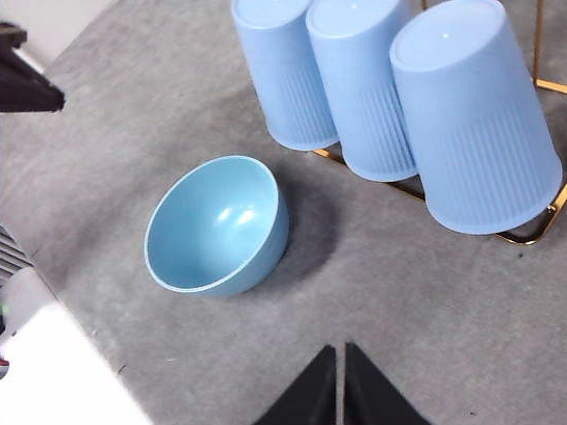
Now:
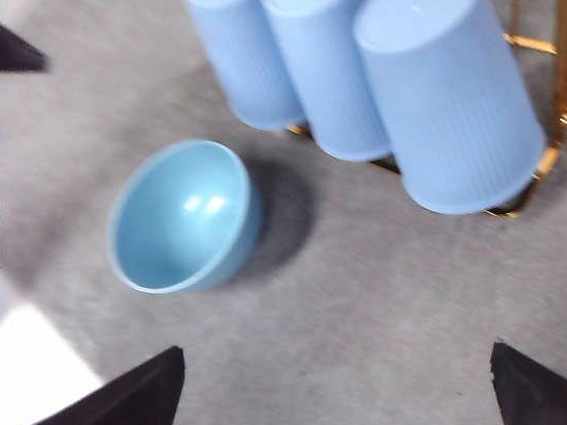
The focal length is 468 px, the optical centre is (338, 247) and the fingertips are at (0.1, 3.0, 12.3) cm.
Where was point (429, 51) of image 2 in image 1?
[457, 72]
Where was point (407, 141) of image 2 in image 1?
[432, 159]
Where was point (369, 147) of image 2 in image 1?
[396, 168]
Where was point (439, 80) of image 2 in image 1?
[464, 100]
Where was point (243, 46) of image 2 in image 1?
[284, 67]
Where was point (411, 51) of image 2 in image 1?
[440, 71]
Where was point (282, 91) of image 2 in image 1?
[317, 112]
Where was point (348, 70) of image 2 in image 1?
[381, 91]
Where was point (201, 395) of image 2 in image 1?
[216, 399]
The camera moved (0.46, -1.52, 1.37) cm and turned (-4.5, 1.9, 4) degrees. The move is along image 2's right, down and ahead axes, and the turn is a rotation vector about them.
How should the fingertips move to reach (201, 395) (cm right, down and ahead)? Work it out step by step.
Same point in image 1: (216, 399)
Lens distortion: small
Corrected for the turn = (216, 399) rotated by (4.5, -1.9, -4) degrees = (212, 369)
Disparity in y = 369 - 395 = -26 px
Pixels from centre = 369 - 247 = 122 px
Depth = (focal length * move down - pixels from centre * move ahead) / disparity = (468 * (-1.52) - 122 * 1.37) / (-26) = (-711.36 - 167.14) / (-26) = -878.5 / (-26) = 33.8 cm
Right of the camera = (x - centre x) * depth / focal length = (201 - 338) * 33.8 / 468 = -9.9 cm
Down from the camera = (y - centre y) * depth / focal length = (395 - 247) * 33.8 / 468 = 10.7 cm
Offset = (right, down, depth) - fingertips = (-9.9, 10.7, 33.8) - (0.1, 3.0, 12.3) = (-10.0, 7.7, 21.5) cm
Between the fingers? no
